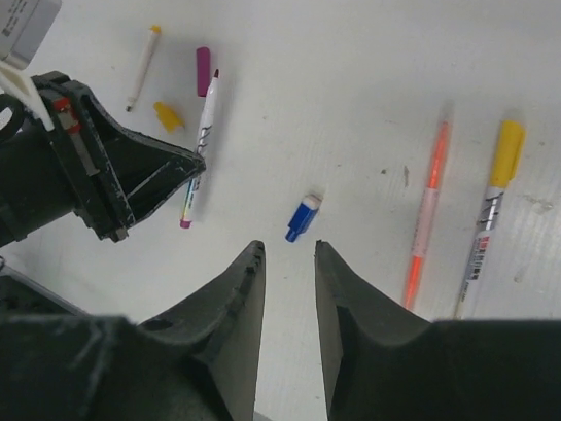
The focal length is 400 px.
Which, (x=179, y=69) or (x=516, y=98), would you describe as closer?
(x=516, y=98)

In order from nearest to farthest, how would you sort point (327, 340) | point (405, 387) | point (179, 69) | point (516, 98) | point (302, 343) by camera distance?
point (405, 387), point (327, 340), point (516, 98), point (302, 343), point (179, 69)

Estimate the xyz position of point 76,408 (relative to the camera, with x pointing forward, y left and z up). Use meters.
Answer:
(0.031, 0.016, -0.015)

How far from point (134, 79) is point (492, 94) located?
321mm

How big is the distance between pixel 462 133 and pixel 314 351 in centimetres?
20.1

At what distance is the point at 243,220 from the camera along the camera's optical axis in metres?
0.350

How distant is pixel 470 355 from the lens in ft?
0.106

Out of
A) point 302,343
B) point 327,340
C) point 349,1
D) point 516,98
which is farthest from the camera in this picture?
point 302,343

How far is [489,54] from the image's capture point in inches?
9.91

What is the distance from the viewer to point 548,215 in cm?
24.2

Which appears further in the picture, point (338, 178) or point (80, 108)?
point (338, 178)

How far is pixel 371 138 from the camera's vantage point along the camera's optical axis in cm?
29.2

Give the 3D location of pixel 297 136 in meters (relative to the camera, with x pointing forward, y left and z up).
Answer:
(0.320, -0.014, 0.059)

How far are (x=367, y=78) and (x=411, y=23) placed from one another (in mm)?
47

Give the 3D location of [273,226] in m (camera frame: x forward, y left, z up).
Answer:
(0.337, 0.006, -0.014)

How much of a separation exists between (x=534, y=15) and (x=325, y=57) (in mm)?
140

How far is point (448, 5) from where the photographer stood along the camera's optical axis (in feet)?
0.858

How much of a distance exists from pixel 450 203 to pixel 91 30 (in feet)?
1.321

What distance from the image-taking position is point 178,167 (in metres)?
0.305

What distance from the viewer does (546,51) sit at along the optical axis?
0.237 meters

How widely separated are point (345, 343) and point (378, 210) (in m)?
0.233

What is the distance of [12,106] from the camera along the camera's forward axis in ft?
0.794

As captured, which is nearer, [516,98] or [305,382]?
[516,98]
